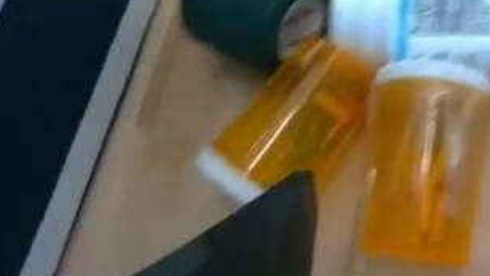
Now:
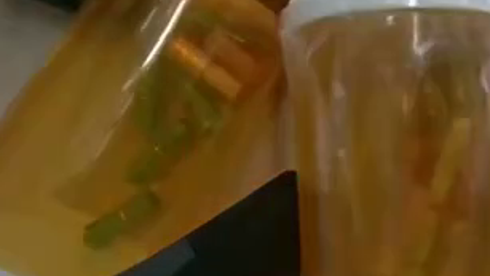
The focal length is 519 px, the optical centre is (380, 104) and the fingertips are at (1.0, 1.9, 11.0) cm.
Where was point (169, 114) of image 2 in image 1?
[309, 129]
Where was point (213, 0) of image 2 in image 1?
[341, 72]
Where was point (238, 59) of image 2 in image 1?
[348, 102]
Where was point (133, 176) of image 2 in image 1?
[287, 161]
